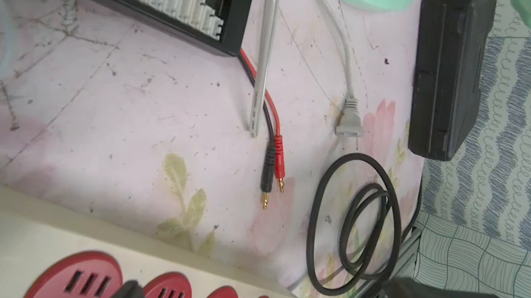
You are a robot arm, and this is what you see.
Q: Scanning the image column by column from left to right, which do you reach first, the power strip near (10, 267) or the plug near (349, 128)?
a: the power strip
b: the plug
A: a
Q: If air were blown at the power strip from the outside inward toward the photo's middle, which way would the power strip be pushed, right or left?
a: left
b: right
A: b
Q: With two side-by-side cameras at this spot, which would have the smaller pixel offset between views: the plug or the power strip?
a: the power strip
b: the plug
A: b
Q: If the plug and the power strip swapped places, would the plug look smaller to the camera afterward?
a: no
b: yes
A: a
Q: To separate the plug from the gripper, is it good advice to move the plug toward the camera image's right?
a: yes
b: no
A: a
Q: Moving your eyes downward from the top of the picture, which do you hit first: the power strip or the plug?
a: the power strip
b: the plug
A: b
